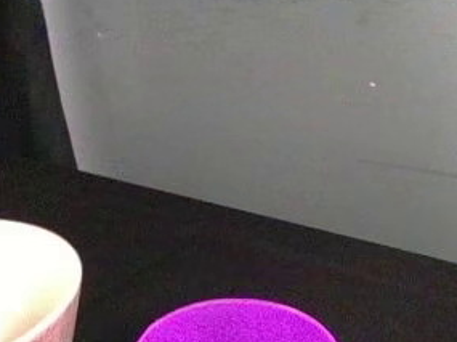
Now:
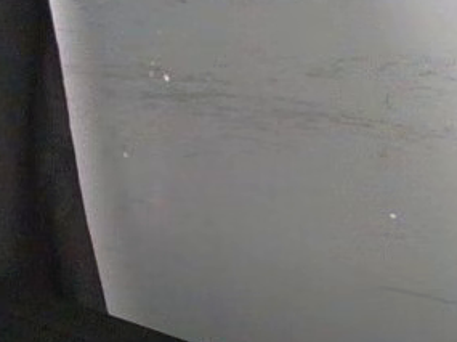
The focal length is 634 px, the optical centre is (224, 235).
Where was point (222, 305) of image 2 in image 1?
[200, 189]
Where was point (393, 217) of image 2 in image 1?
[373, 86]
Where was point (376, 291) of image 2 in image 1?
[354, 165]
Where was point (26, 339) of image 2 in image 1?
[0, 192]
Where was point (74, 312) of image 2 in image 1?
[49, 170]
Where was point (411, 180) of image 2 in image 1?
[391, 46]
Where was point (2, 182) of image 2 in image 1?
out of view
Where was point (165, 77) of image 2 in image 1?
out of view
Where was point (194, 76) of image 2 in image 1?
out of view
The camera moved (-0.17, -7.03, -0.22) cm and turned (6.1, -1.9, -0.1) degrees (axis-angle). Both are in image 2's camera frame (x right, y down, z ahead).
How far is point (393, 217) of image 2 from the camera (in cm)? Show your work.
In image 1: (373, 86)
Lens distortion: small
With the camera's turn undone = (373, 86) rotated by (-6.1, 1.9, 0.1) degrees = (393, 155)
Shift in y = 155 − 217 = -62 px
Pixels from centre = 155 − 235 = -80 px
Depth = (focal length × move down − pixels from centre × move ahead) / shift = (634 × (-7.03) − (-80) × (-0.22)) / (-62) = (-4457.02 − 17.6) / (-62) = -4474.62 / (-62) = 72.2 cm
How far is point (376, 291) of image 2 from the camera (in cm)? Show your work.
In image 1: (354, 165)
Lens distortion: small
With the camera's turn undone = (354, 165) rotated by (-6.1, 1.9, 0.1) degrees = (375, 233)
Shift in y = 233 − 291 = -58 px
Pixels from centre = 233 − 235 = -2 px
Depth = (focal length × move down − pixels from centre × move ahead) / shift = (634 × (-7.03) − (-2) × (-0.22)) / (-58) = (-4457.02 − 0.44) / (-58) = -4457.46 / (-58) = 76.9 cm
